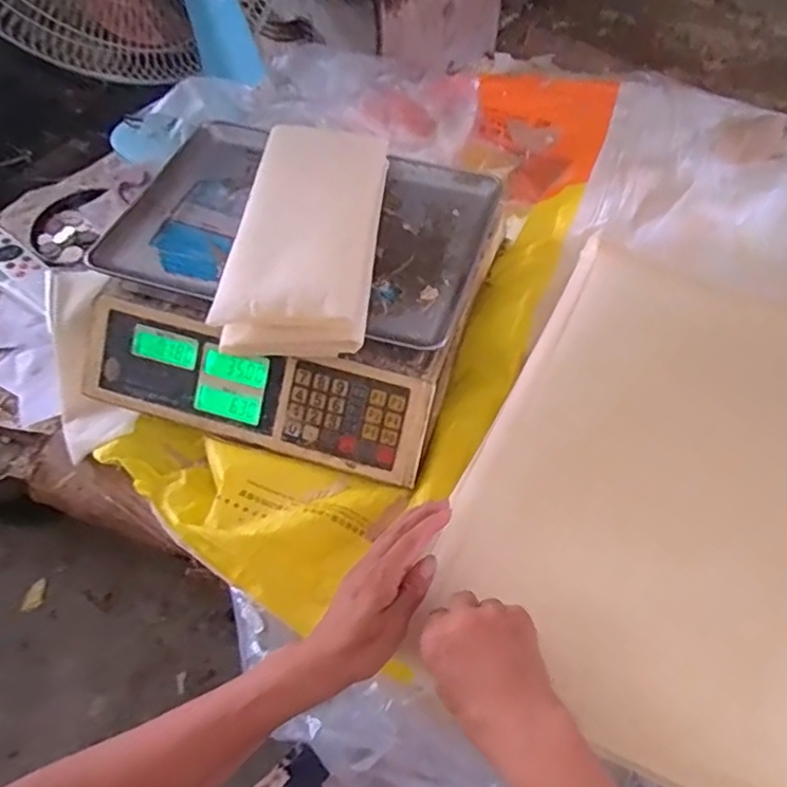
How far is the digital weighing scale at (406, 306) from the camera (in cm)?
58.8
